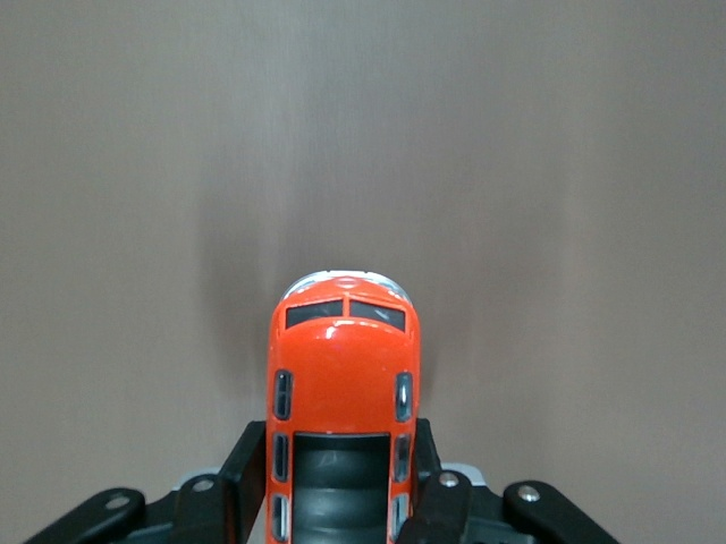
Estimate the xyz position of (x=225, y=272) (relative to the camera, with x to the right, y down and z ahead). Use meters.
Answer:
(-0.053, -0.002, 0.164)

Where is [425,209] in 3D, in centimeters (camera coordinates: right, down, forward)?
(2.3, -2.6, 16.8)

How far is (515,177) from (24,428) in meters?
0.207

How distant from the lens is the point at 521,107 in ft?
0.553

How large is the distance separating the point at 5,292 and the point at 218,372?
0.271 ft

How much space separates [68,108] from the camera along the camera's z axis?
0.159m

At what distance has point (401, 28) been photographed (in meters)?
0.165

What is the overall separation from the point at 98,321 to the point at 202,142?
0.252 ft

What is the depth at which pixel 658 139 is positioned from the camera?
0.172 m

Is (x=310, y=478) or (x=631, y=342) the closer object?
(x=310, y=478)

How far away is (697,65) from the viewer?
0.172m

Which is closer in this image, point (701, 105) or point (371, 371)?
point (371, 371)

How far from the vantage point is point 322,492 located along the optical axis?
12.1cm

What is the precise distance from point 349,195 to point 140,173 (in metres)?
0.078

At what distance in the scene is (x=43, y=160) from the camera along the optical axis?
0.159 m

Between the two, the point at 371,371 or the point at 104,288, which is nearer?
the point at 371,371

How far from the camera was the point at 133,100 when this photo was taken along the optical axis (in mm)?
160
